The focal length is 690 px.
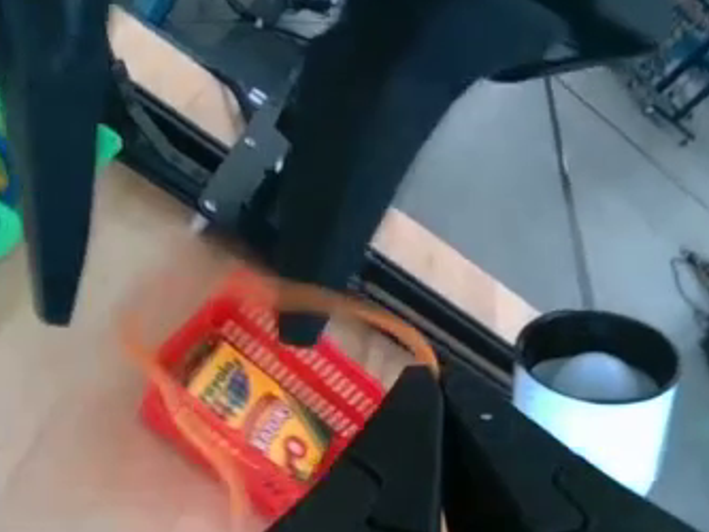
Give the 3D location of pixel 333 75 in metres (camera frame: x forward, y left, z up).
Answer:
(0.150, 0.004, 0.041)

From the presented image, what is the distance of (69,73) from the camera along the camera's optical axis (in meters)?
0.104

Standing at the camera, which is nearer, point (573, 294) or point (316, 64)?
point (316, 64)

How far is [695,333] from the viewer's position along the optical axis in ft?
11.528

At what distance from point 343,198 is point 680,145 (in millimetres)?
5547

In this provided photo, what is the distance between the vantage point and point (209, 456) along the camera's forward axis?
15.94 inches

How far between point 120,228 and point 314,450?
20.8 centimetres

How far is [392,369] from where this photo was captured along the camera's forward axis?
582 mm

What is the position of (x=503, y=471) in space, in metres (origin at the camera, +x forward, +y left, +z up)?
(0.070, -0.015, -0.021)

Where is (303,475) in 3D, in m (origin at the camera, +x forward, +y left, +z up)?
(0.442, 0.032, -0.135)

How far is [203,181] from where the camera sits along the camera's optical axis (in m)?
0.553

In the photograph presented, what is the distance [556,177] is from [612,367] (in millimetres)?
3445

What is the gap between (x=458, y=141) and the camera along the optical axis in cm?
329.6

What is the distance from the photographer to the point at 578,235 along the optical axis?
3393 millimetres

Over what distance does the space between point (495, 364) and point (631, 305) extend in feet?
9.279

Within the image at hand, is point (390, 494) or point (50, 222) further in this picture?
point (50, 222)

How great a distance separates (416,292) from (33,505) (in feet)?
1.227

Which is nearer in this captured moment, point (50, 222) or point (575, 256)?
point (50, 222)

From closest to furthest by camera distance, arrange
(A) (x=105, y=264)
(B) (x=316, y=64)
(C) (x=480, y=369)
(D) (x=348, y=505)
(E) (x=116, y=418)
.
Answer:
1. (D) (x=348, y=505)
2. (B) (x=316, y=64)
3. (E) (x=116, y=418)
4. (A) (x=105, y=264)
5. (C) (x=480, y=369)

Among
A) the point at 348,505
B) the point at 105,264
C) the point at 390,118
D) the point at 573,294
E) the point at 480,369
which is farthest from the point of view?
the point at 573,294

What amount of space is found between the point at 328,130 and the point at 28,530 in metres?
0.296

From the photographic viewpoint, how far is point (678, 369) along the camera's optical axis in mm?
441

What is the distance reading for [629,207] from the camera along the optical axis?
163.60 inches
